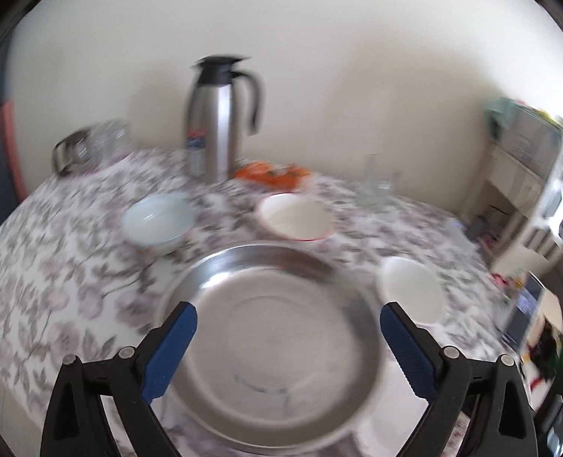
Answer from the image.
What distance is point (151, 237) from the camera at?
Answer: 0.31 meters.
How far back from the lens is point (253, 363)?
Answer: 0.19 meters.
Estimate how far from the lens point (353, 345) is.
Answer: 0.22 meters.
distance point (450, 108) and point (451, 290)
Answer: 0.49 meters.
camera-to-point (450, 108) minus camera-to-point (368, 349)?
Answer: 0.24 meters.
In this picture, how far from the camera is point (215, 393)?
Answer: 0.16 meters.
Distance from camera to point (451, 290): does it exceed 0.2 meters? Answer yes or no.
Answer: Yes.
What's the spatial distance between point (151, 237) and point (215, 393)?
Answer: 0.24 meters.
